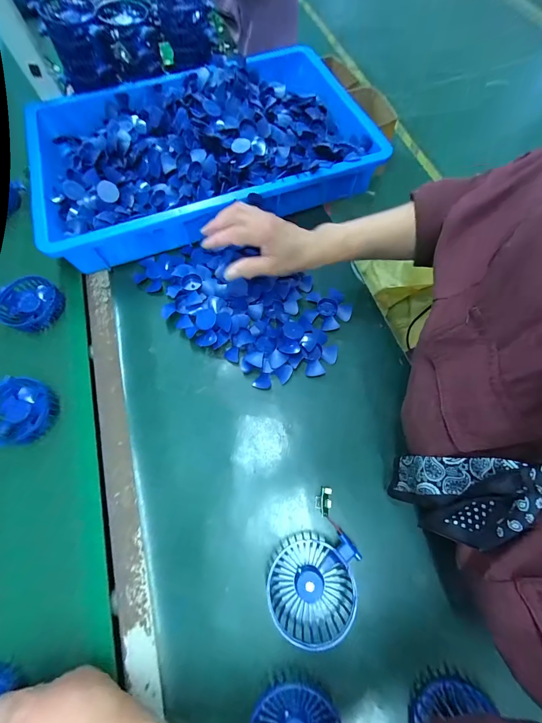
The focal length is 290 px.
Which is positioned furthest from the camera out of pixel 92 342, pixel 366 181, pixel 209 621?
pixel 366 181

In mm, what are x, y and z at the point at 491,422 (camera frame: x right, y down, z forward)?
(165, 46, 219)

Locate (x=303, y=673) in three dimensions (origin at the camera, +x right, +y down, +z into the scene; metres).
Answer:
(0.033, 0.321, 0.302)

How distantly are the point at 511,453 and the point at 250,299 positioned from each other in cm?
36.8

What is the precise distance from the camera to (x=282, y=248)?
0.358m

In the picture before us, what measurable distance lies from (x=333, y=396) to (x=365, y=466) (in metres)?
0.100

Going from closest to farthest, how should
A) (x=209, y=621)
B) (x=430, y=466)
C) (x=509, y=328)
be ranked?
(x=509, y=328), (x=430, y=466), (x=209, y=621)

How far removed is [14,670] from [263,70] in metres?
1.001

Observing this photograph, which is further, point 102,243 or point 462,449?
point 102,243

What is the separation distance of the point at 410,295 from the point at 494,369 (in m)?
0.799

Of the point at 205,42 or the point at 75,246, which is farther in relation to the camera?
the point at 205,42

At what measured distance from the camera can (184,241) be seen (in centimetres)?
50.0

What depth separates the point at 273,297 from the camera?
45.5 cm

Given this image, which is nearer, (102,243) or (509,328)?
(509,328)

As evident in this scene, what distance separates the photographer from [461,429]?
237 millimetres

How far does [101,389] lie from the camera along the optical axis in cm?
42.0

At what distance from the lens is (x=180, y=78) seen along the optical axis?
569mm

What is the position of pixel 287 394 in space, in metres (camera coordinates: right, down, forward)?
(0.023, 0.047, 0.419)

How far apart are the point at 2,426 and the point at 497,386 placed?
0.552m

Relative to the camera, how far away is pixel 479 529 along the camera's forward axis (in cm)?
22.6

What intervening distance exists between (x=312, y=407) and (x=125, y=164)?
547 mm

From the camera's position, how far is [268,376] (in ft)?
1.379

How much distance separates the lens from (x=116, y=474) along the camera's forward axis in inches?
14.78
